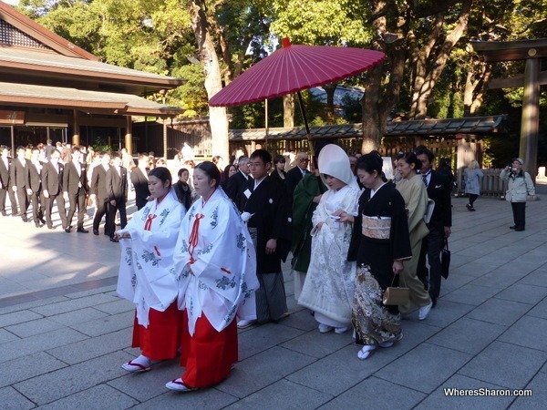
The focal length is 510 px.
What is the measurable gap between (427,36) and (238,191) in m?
18.5

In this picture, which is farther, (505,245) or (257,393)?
(505,245)

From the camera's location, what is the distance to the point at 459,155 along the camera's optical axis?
17.1 meters

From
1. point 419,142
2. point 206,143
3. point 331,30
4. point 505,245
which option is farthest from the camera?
point 206,143

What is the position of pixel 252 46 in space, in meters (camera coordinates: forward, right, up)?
(23.77, -0.96, 7.47)

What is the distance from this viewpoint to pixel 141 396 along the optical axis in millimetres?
3309

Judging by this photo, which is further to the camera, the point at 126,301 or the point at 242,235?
the point at 126,301

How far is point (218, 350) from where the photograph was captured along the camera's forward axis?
339cm

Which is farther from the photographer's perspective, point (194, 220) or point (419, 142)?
point (419, 142)

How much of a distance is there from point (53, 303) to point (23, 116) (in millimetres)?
14413

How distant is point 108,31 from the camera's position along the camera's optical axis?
16.4m

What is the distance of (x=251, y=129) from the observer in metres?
22.7

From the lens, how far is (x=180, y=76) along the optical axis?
24922mm

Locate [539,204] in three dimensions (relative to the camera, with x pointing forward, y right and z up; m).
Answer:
(14.88, 7.81, 0.01)

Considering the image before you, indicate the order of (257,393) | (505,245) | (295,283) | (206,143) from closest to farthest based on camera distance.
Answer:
(257,393), (295,283), (505,245), (206,143)

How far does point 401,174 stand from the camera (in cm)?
485

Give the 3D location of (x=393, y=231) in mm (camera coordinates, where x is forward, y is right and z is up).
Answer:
(3893, 922, -207)

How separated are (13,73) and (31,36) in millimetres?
3199

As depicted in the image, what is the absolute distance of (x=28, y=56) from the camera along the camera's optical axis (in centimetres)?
1889

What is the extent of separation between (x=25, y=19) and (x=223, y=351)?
20.8 meters

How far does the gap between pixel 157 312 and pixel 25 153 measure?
11616mm

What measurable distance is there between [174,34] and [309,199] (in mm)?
14031

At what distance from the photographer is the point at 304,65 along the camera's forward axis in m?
4.31
